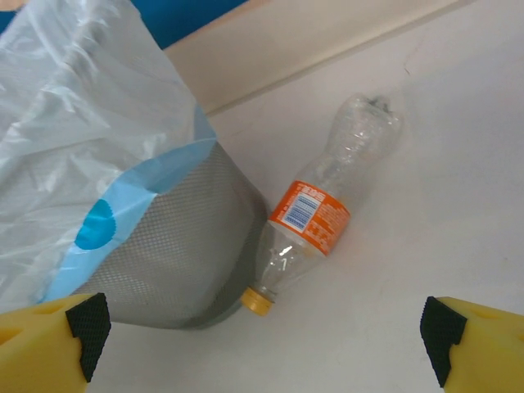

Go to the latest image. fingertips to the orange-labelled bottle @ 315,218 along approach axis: 0.19 metres
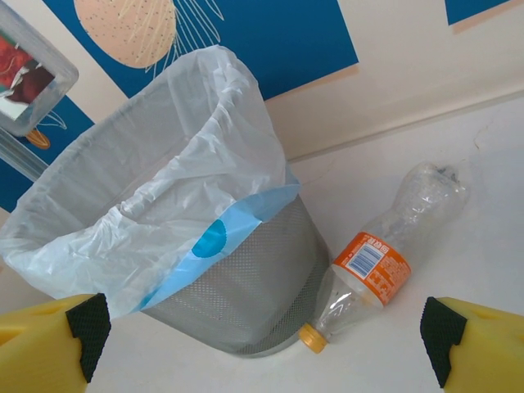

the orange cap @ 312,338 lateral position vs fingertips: Right: 0.05 metres
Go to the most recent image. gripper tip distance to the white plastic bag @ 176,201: 0.13 metres
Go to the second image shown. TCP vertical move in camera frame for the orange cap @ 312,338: Down
